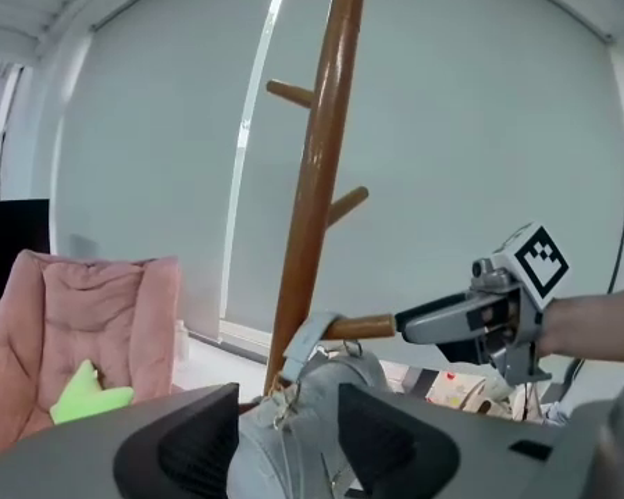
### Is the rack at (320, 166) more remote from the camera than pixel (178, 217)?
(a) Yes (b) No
b

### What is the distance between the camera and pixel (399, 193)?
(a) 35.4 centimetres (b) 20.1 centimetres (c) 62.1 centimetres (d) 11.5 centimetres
c

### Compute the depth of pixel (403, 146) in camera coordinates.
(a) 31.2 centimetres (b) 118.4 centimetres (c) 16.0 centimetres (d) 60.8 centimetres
d

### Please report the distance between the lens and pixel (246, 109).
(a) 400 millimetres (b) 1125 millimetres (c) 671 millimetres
c

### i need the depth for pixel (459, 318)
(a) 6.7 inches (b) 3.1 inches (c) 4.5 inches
a

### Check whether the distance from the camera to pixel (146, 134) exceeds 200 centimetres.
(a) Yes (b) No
b

